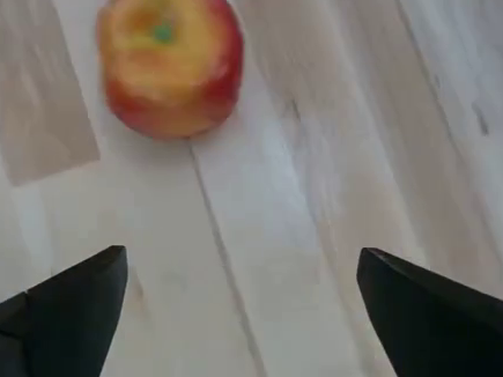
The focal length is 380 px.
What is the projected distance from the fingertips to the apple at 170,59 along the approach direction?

3.9 centimetres

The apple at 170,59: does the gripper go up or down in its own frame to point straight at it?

up

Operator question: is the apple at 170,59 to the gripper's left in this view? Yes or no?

yes

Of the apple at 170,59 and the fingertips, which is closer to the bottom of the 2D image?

the fingertips

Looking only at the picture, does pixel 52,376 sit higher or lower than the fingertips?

lower

